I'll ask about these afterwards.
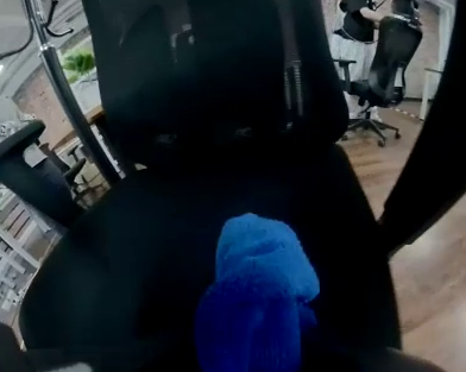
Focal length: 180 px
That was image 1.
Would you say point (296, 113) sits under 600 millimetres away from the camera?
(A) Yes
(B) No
A
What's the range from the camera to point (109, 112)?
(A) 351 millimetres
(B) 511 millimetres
A
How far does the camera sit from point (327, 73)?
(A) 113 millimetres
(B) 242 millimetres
B
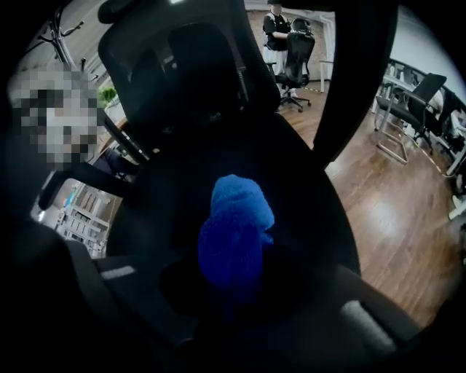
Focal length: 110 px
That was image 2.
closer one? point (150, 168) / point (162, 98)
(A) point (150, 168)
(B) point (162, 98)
B
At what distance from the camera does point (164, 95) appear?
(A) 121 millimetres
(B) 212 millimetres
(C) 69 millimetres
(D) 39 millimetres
B
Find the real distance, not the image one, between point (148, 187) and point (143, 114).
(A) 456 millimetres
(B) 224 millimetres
B
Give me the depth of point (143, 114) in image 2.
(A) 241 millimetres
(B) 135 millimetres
A
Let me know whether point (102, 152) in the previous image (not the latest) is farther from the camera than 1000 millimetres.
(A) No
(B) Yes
A
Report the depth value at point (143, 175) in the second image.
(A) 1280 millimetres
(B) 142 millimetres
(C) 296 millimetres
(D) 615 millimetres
C
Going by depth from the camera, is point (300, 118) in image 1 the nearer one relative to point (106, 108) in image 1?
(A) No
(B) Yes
B
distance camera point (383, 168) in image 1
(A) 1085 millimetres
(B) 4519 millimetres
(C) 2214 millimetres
A
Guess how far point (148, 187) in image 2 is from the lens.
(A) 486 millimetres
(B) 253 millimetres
B
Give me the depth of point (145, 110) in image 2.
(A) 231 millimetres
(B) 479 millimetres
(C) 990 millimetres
A
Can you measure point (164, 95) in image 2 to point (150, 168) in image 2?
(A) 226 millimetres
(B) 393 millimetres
A
